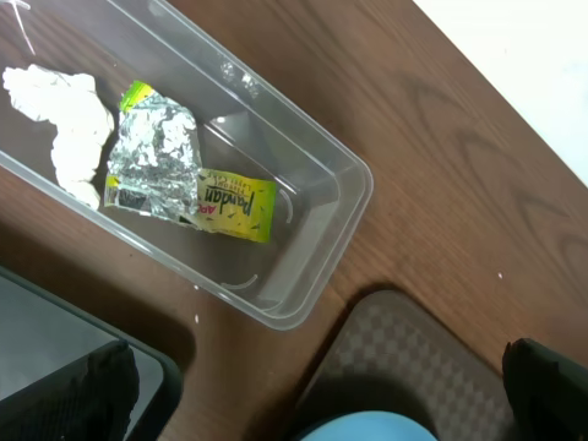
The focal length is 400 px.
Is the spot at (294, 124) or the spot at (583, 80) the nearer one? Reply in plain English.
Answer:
It looks like the spot at (294, 124) is nearer.
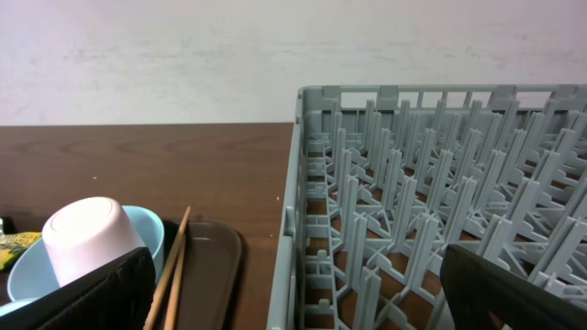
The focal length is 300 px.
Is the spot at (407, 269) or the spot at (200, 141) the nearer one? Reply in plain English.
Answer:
It looks like the spot at (407, 269) is nearer.
